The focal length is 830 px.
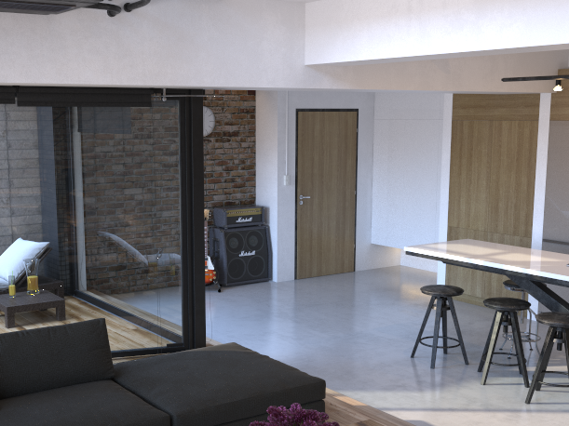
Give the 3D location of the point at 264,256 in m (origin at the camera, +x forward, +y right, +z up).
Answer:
(10.21, -0.26, -0.54)

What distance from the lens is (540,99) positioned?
8.22 meters

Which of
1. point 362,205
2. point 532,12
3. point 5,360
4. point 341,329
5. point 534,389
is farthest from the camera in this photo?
point 362,205

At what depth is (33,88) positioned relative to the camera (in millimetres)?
5493

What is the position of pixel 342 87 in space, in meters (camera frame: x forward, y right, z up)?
(6.51, 0.44, 0.97)

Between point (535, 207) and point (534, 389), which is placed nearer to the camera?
point (534, 389)

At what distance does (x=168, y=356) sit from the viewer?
5.07m

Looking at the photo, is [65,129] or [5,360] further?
[65,129]

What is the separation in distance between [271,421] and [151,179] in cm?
329

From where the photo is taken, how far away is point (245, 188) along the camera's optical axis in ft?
34.1

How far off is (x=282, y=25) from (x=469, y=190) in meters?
3.68

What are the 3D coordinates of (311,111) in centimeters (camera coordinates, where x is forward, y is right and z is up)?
(1030, 33, 125)

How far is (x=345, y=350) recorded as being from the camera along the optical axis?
7282 mm

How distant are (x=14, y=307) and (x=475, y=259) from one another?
3.62 metres

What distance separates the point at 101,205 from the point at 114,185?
0.17 m

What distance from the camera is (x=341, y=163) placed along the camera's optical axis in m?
10.7

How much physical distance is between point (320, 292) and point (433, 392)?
141 inches

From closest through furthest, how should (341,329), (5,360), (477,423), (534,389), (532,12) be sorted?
1. (5,360)
2. (532,12)
3. (477,423)
4. (534,389)
5. (341,329)

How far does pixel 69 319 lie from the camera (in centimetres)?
621

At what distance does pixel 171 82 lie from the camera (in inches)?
221

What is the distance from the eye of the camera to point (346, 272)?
1090cm

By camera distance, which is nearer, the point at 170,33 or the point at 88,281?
the point at 170,33

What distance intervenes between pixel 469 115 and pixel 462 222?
1148mm
